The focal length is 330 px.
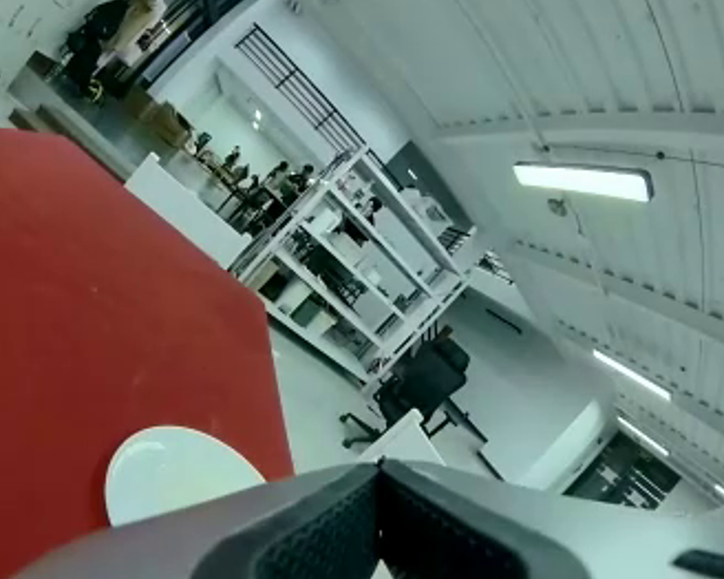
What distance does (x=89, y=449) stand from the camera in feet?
0.534

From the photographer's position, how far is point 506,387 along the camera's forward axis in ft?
14.271

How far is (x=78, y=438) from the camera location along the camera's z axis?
0.162 metres

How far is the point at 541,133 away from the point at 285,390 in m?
2.558

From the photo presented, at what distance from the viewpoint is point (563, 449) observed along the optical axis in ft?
12.924

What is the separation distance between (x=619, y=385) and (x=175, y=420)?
5512 millimetres

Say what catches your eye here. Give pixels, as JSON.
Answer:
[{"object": "plate", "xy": [177, 471]}]

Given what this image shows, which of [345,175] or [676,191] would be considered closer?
[676,191]

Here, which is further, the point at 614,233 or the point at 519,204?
the point at 519,204

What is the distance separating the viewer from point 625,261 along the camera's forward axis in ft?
8.345

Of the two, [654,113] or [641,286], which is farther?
[641,286]

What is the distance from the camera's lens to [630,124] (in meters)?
1.472

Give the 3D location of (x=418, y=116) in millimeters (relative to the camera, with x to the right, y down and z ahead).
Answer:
(575, -1810, 3238)

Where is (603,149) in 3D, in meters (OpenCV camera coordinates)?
(1.602, -0.954, 1.845)

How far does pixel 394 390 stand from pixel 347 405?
1.883 feet

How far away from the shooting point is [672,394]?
120.74 inches

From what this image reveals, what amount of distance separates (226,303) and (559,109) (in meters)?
2.407

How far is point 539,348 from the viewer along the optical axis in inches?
176.74
